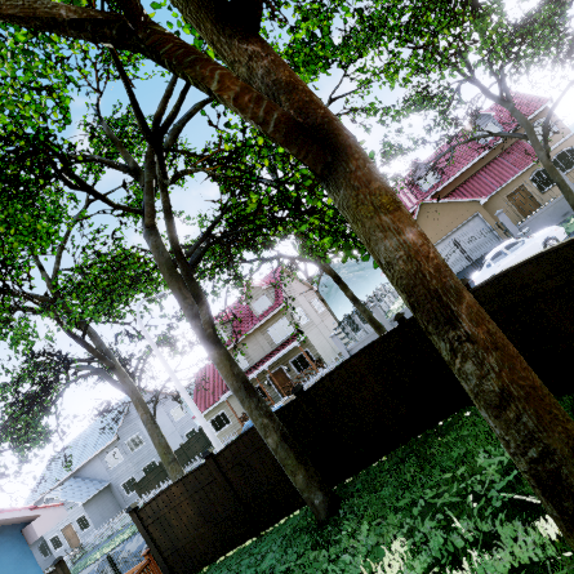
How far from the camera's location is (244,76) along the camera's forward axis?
11.1 feet

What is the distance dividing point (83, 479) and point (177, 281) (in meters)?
41.8

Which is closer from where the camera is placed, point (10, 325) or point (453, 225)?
point (10, 325)

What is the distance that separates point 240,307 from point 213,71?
114 feet

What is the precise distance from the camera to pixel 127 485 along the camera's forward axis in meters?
42.6

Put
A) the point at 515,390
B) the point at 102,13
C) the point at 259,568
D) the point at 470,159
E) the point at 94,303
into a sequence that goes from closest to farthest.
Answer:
the point at 515,390 → the point at 102,13 → the point at 259,568 → the point at 94,303 → the point at 470,159

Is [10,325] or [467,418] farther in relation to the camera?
[10,325]

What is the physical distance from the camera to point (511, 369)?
9.09 feet

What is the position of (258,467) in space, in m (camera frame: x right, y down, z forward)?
(-0.71, 4.78, 11.81)

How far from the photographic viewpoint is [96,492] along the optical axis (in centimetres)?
4172

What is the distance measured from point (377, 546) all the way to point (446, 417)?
3.61m

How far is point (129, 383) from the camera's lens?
29.8 m

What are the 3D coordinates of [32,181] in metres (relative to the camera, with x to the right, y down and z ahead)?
(-6.25, -2.68, 10.42)

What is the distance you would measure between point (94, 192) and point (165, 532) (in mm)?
9936

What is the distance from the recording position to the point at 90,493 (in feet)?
136

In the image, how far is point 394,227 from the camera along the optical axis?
3.00 meters

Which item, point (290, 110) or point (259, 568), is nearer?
point (290, 110)

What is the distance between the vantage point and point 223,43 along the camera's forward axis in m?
3.39

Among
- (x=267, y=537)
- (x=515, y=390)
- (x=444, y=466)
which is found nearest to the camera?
(x=515, y=390)

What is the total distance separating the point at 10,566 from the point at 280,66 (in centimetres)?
925

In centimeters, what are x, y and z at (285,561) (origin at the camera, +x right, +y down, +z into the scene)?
(2, 544, 897)

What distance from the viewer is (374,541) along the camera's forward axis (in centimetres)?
741

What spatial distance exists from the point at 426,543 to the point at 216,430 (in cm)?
3315
